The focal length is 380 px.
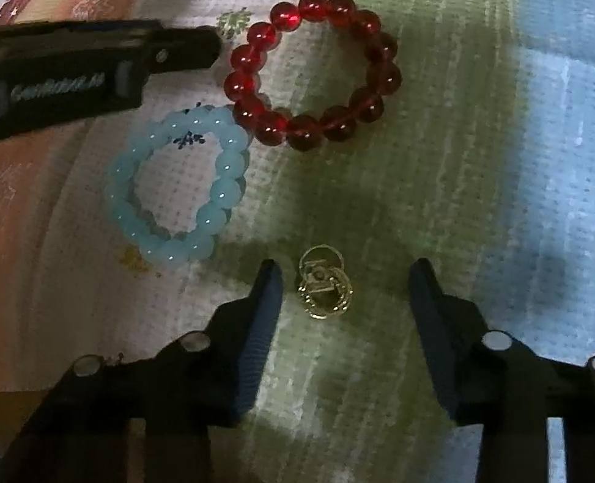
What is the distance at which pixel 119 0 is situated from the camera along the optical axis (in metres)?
0.187

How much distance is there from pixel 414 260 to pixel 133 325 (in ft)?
0.388

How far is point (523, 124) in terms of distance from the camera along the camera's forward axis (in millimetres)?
117

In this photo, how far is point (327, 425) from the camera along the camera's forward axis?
0.126 metres

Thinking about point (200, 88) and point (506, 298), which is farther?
point (200, 88)

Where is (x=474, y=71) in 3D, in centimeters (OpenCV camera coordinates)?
(6.9, -6.6, 12.4)

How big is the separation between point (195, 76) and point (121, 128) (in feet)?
0.152

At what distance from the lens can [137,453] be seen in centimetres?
14.0

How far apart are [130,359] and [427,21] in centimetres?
19.6

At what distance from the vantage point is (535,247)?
0.113m

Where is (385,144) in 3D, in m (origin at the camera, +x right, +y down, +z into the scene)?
(0.032, -0.035, 0.131)

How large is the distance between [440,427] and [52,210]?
20.3 centimetres

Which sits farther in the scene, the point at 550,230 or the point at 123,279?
the point at 123,279

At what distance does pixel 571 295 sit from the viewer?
0.106 meters

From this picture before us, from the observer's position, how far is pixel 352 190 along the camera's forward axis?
5.22 inches

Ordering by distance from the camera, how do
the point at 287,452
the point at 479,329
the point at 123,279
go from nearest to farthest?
the point at 479,329 → the point at 287,452 → the point at 123,279

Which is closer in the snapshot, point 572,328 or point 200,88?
point 572,328

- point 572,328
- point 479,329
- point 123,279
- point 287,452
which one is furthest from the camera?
point 123,279

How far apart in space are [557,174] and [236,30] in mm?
154

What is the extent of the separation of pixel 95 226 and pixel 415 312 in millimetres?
144

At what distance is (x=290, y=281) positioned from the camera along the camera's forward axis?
135 millimetres

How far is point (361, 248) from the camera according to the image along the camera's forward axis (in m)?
0.130

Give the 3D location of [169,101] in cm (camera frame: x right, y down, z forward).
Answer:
(-6.2, -6.3, 16.0)
